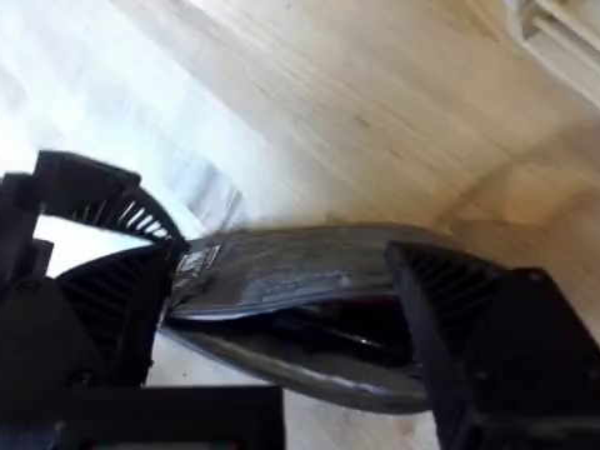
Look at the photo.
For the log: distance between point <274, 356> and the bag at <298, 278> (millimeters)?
Approximately 47 mm.
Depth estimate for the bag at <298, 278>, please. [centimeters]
Estimated at 25.3 cm.
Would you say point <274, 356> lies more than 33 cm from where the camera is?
No
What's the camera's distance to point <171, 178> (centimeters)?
It's roughly 39.3 cm from the lens.
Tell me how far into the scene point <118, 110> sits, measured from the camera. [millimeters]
Somewhere near 418 mm.
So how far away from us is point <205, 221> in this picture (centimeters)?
About 37.9 cm.
